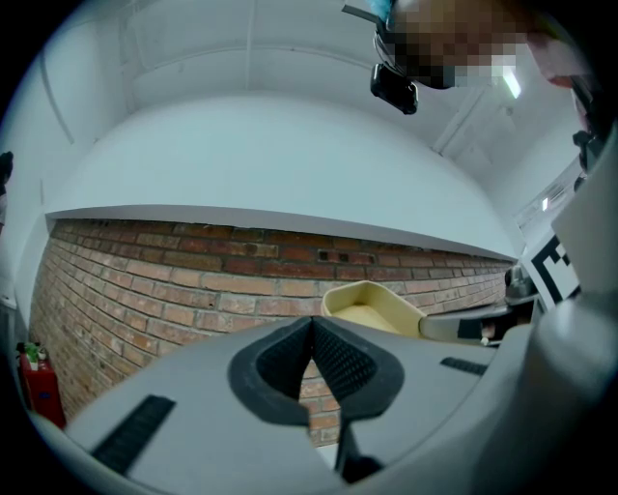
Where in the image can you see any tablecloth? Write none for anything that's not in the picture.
none
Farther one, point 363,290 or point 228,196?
Point 228,196.
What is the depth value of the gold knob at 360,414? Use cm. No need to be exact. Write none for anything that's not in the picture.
none
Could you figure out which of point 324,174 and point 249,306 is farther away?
Point 324,174.
